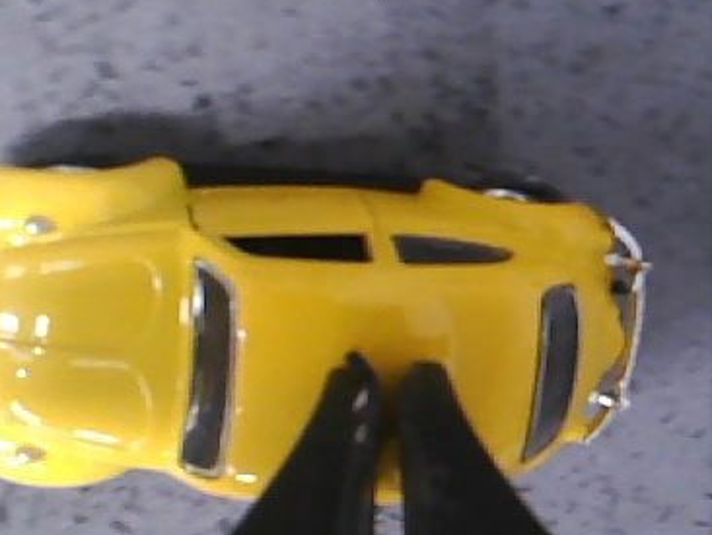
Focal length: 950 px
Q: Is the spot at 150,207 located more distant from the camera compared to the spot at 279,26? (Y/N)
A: N
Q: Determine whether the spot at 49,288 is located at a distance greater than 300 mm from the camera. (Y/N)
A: N
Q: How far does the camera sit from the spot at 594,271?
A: 137 mm
